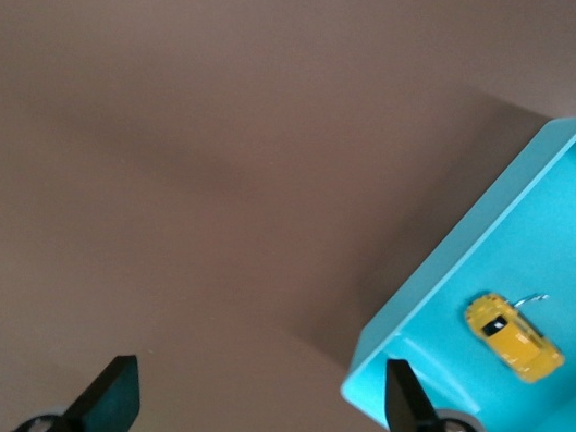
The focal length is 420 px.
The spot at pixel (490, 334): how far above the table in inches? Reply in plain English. Relative to the table, the height of the spot at pixel (490, 334) is 1.2 inches.
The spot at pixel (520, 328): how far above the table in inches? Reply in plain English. The spot at pixel (520, 328) is 1.2 inches above the table.
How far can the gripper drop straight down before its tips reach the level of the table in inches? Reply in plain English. The fingertips are 11.7 inches off the table.
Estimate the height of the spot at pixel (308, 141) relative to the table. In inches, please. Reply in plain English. Relative to the table, the height of the spot at pixel (308, 141) is 0.0 inches.
